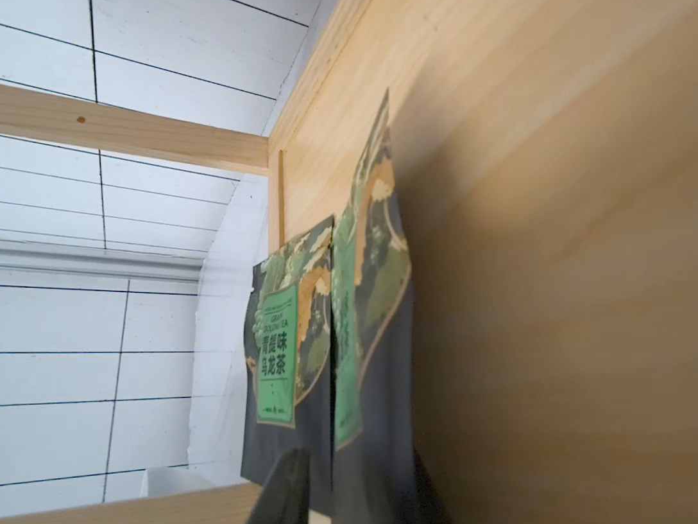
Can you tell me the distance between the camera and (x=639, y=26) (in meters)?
0.059

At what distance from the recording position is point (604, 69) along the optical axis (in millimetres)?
64

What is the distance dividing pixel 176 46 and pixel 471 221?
304mm

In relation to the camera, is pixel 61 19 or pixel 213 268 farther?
pixel 213 268

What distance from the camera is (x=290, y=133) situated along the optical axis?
0.711 ft

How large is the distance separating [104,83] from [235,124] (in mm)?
108

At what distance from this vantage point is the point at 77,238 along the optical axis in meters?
0.587

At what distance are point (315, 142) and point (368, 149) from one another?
72 mm

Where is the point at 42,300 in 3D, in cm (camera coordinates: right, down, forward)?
(-43.6, 4.9, 61.6)

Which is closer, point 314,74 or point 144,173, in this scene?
point 314,74

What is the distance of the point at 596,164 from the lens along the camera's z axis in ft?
0.212

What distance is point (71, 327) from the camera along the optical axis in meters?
0.622

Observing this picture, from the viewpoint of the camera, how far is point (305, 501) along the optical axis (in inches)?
3.42

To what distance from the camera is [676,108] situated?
55 millimetres

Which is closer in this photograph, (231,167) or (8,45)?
(231,167)

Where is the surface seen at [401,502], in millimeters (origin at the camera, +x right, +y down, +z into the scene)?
(10, 41, 83)

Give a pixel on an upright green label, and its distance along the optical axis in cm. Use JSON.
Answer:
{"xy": [276, 356], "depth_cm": 17.2}
